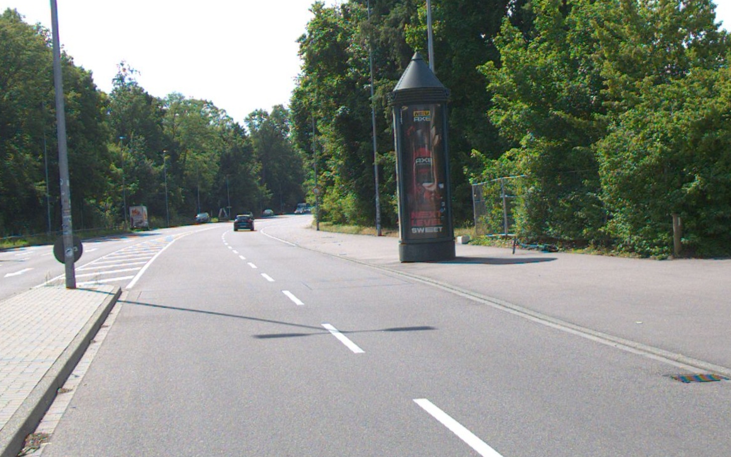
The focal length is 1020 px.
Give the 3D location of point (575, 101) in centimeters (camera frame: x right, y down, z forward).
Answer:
(567, -328, 2725)

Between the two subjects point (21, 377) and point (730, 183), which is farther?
point (730, 183)

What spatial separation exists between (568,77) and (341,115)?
111 feet

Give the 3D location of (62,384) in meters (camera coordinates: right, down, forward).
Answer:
(-2.78, 1.37, 9.49)

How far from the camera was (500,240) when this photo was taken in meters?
33.7

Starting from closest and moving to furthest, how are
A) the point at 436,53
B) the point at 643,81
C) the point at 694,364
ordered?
1. the point at 694,364
2. the point at 643,81
3. the point at 436,53

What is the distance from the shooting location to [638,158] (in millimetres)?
22465

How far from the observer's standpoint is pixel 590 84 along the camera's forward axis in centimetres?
2731

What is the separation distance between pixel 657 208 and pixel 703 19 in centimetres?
533

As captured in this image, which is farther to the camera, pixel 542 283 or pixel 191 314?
pixel 542 283

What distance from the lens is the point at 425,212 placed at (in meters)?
27.0

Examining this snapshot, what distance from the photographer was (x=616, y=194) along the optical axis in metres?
24.2

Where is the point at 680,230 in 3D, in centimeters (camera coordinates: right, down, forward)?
(680, 3, 2176)

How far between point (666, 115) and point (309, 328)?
39.1ft

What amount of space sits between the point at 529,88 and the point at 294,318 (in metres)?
15.2

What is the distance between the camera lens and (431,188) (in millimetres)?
27006

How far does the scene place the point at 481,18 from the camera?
42.4 m

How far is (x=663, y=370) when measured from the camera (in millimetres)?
9899

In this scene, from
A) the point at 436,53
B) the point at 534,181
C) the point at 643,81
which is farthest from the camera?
the point at 436,53

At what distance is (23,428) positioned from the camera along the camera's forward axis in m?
7.16

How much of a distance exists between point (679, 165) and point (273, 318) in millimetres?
11641

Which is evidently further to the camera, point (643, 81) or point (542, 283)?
point (643, 81)

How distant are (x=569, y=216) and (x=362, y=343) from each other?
1644 centimetres
